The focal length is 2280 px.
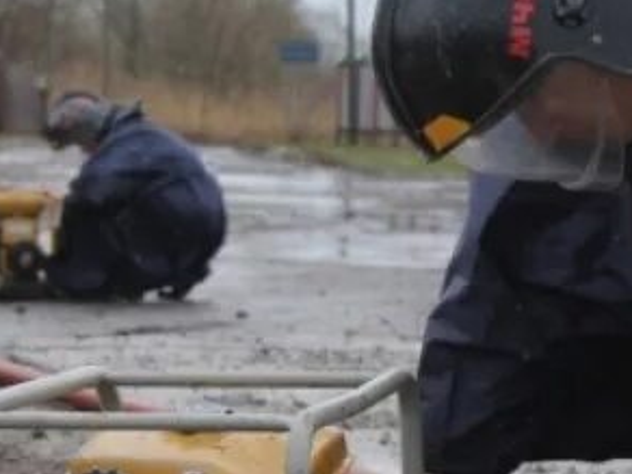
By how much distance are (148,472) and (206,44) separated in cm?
7599

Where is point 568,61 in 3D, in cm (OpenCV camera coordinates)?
(32, -22, 292)

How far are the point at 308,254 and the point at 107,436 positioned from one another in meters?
14.7

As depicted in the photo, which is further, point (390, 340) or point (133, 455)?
point (390, 340)

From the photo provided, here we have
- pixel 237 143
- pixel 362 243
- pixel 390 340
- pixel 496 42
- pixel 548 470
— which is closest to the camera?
pixel 496 42

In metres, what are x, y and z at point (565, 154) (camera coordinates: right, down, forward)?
(0.34, -0.11, 3.07)

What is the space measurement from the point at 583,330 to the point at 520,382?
0.41ft

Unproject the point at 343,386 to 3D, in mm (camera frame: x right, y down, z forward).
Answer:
(42, 231, 3531)

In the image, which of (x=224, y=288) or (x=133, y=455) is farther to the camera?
(x=224, y=288)

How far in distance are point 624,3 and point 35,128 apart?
6181 cm

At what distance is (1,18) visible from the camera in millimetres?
74405

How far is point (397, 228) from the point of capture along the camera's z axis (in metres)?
22.2

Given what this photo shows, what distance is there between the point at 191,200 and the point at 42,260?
94 centimetres

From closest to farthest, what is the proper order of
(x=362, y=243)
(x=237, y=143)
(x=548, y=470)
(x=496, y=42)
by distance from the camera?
(x=496, y=42) → (x=548, y=470) → (x=362, y=243) → (x=237, y=143)

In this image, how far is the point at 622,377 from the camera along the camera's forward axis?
3.59 m

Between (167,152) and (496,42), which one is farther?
(167,152)

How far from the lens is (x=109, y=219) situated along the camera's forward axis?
506 inches

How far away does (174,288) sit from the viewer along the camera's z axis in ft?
43.0

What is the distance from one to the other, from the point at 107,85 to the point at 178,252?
65.5 meters

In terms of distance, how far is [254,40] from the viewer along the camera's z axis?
78612 millimetres

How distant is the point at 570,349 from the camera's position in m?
3.49

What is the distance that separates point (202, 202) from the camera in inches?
510

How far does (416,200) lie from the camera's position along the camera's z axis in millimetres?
29251
